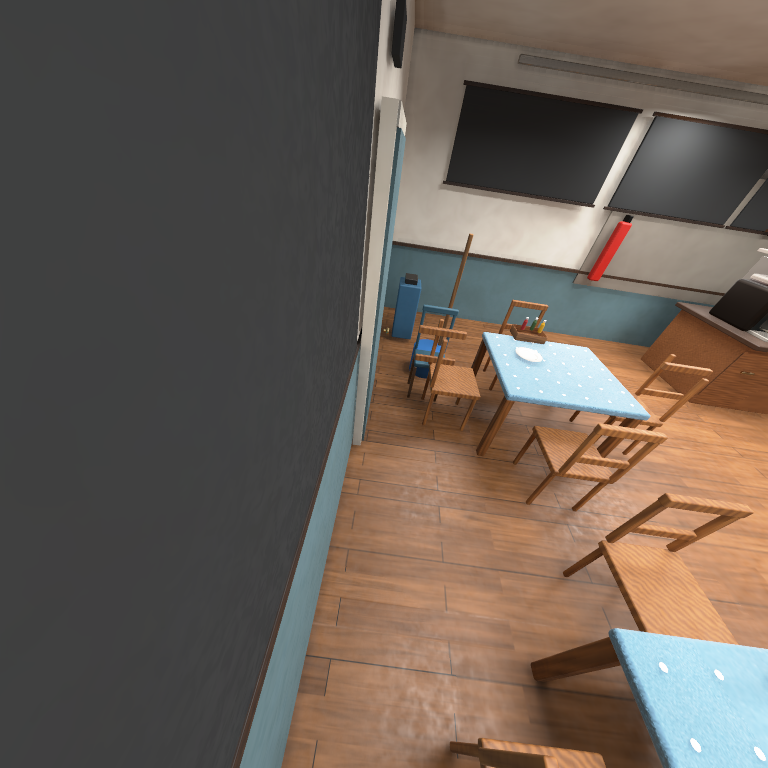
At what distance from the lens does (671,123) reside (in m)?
3.164

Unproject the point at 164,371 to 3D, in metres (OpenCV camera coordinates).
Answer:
(-0.146, -0.008, 0.187)

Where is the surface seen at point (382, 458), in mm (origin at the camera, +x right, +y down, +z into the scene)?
(-13, 643, 2435)

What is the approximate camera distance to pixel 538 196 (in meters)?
3.685

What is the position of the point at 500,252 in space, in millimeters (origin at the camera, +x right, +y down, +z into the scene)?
(1744, -1969, 4224)

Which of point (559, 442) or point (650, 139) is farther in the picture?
point (650, 139)

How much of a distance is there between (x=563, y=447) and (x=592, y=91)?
3982mm

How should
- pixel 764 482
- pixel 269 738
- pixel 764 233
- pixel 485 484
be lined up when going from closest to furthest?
pixel 269 738
pixel 485 484
pixel 764 482
pixel 764 233

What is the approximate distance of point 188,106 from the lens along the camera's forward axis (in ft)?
0.573

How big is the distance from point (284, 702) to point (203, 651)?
1.148 meters

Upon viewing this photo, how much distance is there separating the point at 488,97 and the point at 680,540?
439.6 cm

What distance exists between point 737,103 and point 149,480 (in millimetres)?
5899

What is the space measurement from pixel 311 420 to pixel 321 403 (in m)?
0.093

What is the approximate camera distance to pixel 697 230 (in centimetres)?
378.8

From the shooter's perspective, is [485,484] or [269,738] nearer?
[269,738]

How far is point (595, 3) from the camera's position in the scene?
2.106 meters

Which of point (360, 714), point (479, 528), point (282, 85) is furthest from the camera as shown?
point (479, 528)

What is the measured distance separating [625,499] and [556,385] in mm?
1201

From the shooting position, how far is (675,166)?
11.105 ft

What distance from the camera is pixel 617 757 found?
1.312 metres

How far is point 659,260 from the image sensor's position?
404.6 centimetres

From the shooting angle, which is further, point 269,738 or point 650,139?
point 650,139

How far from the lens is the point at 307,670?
4.608 feet
